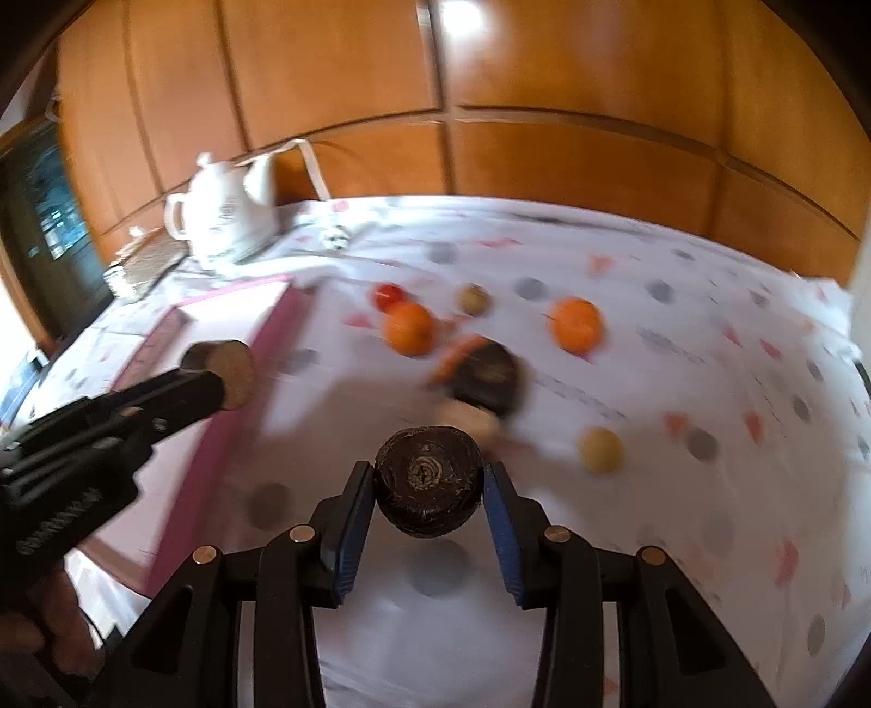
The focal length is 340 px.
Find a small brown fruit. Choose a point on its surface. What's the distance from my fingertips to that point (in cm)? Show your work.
Where the fingertips would meet: pixel (430, 471), depth ≈ 12.9 cm
Small brown fruit: pixel (472, 299), depth ≈ 26.6 cm
Ahead = object depth − fingertip depth = 26.6 − 12.9 = 13.7 cm
Right of the fingertips ≈ 3.6 cm
Down from the fingertips ≈ -10.2 cm
Distance = √(ahead² + right² + down²) = √(13.7² + 3.6² + (-10.2)²) = 17.5 cm
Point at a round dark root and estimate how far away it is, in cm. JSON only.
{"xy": [428, 479], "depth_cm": 11.3}
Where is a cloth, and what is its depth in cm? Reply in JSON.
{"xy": [680, 337], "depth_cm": 23.5}
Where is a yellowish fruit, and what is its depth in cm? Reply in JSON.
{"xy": [601, 449], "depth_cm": 16.0}
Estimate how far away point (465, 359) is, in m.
0.205
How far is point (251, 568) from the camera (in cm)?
6.6
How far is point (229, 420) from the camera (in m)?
0.207
